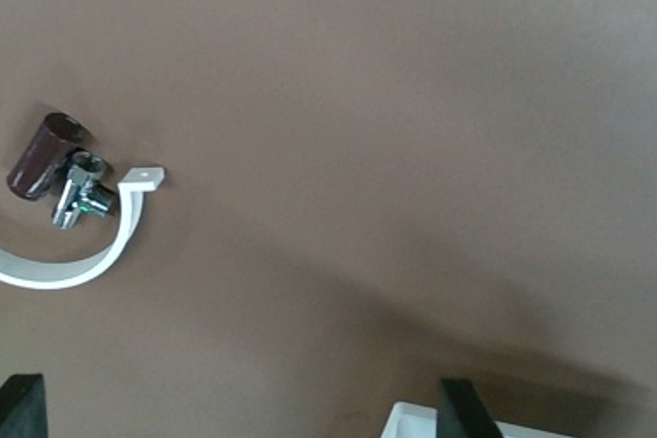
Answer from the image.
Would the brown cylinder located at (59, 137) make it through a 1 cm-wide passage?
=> No.
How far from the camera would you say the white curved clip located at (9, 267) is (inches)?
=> 20.1 in.
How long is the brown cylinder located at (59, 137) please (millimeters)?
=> 67 mm.
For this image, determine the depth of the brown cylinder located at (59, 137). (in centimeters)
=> 44.5 cm.
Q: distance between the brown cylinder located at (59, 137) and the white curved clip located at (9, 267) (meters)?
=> 0.133 m.
